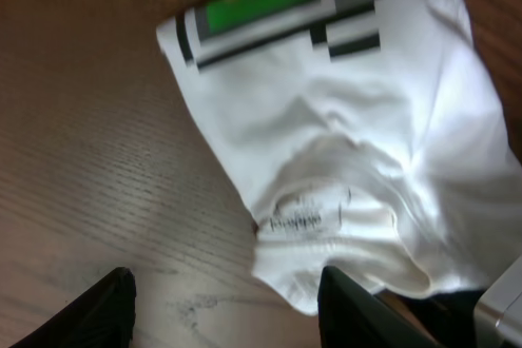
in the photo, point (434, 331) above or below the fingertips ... below
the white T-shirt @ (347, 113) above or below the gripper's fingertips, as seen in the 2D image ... above
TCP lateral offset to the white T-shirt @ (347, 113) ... 71 mm to the right
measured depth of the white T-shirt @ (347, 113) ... 188 mm
